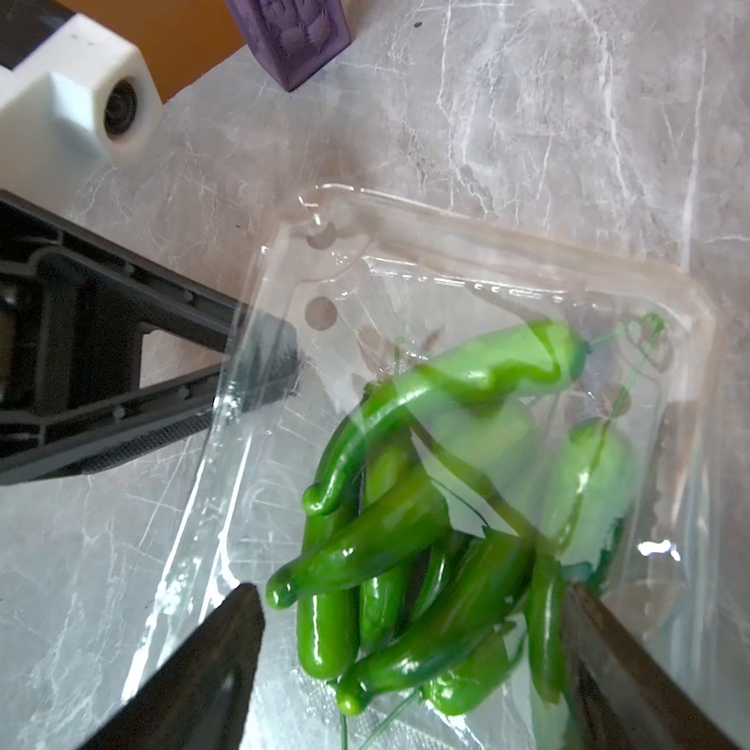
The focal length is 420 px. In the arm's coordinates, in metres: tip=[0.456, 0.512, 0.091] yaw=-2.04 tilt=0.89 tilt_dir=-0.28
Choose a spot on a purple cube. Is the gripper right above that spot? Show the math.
Purple cube: pixel (297, 32)
Spot straight below the gripper: (432, 598)
Gap right in the picture ≈ -0.084 m
Gap up in the picture ≈ 0.292 m
Picture right, in the arm's axes = (cos(yaw), sin(yaw)) = (cos(-2.04), sin(-2.04)) = (-0.452, -0.892)
Picture up, in the arm's axes = (-sin(yaw), cos(yaw)) = (0.892, -0.452)
Move = gap right * picture right + gap up * picture up = -0.084 * (-0.452, -0.892) + 0.292 * (0.892, -0.452) = (0.298, -0.057) m
Goal = tip + move = (0.456, 0.512) + (0.298, -0.057) = (0.754, 0.455) m
Distance to move = sqrt(0.298^2 + (-0.057)^2) = 0.303 m
Lined up (within 0.02 m)? 0.303 >= 0.02, so no
